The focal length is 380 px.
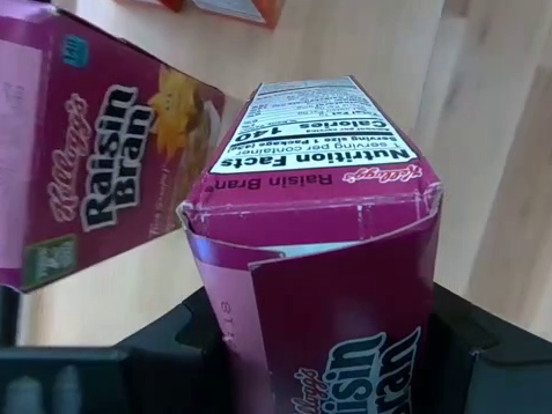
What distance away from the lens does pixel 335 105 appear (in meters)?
0.096

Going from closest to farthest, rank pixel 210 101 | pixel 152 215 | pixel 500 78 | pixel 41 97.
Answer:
pixel 41 97 < pixel 152 215 < pixel 210 101 < pixel 500 78

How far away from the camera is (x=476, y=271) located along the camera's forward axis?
0.744 ft

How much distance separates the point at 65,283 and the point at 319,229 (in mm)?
237

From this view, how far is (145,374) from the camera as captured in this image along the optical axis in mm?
36

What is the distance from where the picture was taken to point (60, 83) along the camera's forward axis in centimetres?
9.3

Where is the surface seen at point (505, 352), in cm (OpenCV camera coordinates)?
(3.5, 2.2, 5.6)

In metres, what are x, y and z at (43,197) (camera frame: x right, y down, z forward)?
(-0.059, -0.002, 0.096)

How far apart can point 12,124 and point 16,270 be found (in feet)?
0.119

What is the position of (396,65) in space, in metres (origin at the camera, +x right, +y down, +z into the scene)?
(0.059, -0.069, 0.182)

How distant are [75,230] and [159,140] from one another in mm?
47

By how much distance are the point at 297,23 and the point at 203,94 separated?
0.208 ft

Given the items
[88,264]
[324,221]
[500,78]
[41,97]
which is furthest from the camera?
[500,78]

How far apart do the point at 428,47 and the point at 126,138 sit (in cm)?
14.4

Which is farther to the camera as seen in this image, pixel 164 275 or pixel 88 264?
pixel 164 275

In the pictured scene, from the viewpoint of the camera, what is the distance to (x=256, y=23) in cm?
19.3

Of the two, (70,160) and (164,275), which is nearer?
(70,160)

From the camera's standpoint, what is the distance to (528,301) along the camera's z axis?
223 millimetres

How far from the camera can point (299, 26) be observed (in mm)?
189

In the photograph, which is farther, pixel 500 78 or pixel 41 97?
pixel 500 78

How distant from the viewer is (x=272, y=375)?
0.209ft

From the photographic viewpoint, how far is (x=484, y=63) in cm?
21.3

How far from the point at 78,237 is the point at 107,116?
3.7 centimetres
